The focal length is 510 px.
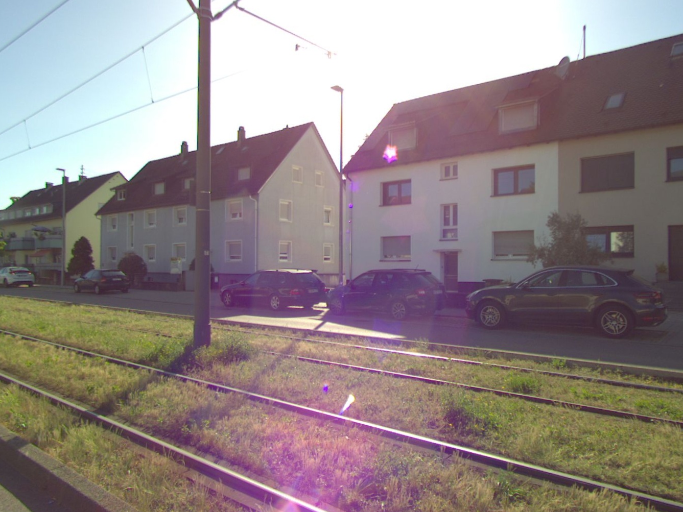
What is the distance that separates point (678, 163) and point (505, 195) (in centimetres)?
651

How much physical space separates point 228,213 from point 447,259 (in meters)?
17.4

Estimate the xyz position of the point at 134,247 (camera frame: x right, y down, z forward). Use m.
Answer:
(-17.76, -0.67, 43.52)

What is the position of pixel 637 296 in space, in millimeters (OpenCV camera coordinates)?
(6382, 859, 11034)

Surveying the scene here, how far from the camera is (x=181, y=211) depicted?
39.8 meters

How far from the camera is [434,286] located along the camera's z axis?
1490 cm

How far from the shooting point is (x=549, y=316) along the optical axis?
39.9 ft

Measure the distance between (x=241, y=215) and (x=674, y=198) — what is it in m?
27.9

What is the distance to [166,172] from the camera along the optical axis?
46.9m

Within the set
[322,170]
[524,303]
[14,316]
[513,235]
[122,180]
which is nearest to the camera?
[524,303]

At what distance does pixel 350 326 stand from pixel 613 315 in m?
6.27

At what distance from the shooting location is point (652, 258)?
749 inches

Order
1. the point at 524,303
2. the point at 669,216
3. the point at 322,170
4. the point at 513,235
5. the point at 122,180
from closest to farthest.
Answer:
the point at 524,303 < the point at 669,216 < the point at 513,235 < the point at 322,170 < the point at 122,180

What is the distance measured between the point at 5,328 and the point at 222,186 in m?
26.1

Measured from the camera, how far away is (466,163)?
23996mm

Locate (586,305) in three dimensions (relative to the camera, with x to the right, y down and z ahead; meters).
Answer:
(5.54, 1.09, 11.59)

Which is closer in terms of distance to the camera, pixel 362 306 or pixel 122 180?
pixel 362 306

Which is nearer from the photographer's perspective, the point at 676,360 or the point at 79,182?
the point at 676,360

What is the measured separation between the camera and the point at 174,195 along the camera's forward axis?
134ft

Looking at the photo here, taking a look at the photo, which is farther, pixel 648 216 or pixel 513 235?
pixel 513 235

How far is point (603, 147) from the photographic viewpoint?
20196 millimetres

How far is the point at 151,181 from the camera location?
4676 cm

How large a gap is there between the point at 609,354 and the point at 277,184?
2814 centimetres
